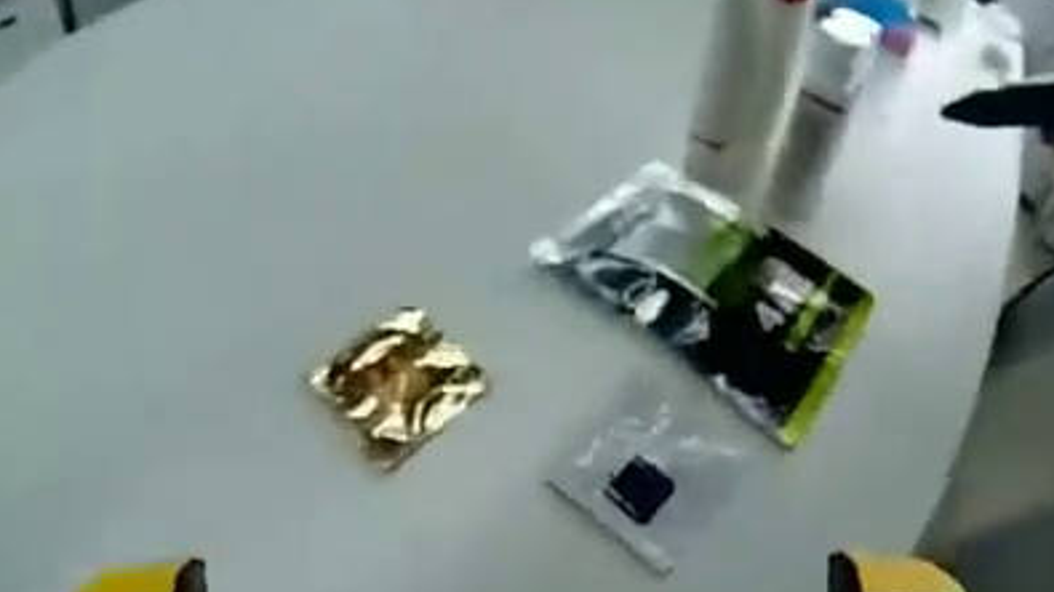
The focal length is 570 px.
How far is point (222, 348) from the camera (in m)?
0.26
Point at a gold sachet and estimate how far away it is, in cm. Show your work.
Pixel: (398, 380)
Edges: (350, 423), (449, 342)
Apparent size = √((449 - 350)² + (423 - 342)²) = 128 px
Real size ≈ 5.8 cm
Depth = focal length × real size / apparent size = 570 × 5.8 / 128 = 25.8 cm
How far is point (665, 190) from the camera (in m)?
0.32
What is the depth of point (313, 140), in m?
0.37
